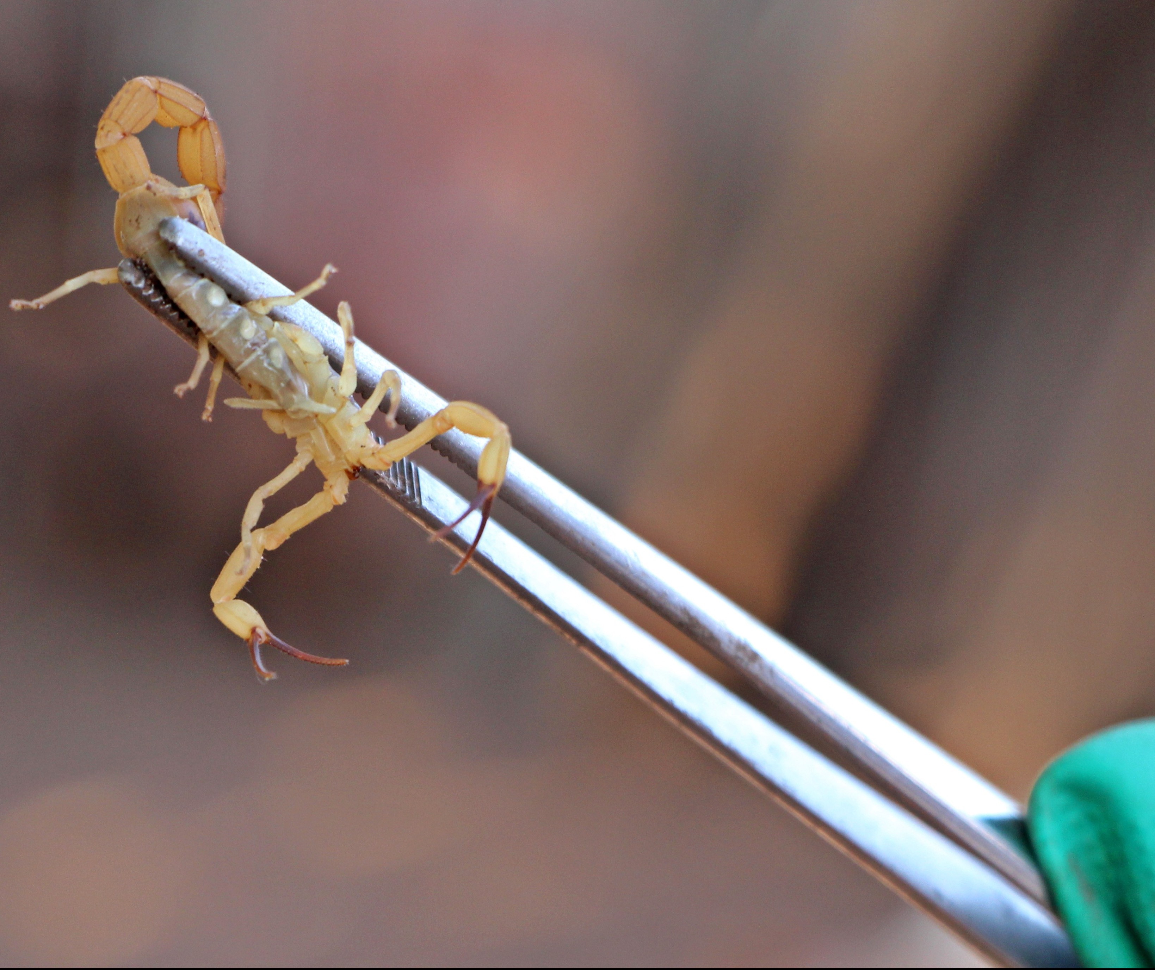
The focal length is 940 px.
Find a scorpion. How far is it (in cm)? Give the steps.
Pixel: (259, 349)
Opposite edges: (116, 99), (342, 663)
Size in the image = sqrt((342 - 116)^2 + (663 - 99)^2) = 608 px
True size ≈ 6.0 cm
Distance = focal length * true size / size in the image = 940 * 6.0 / 608 = 9.3 cm
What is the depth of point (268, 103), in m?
0.128
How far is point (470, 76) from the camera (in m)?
0.134
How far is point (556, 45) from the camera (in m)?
0.136
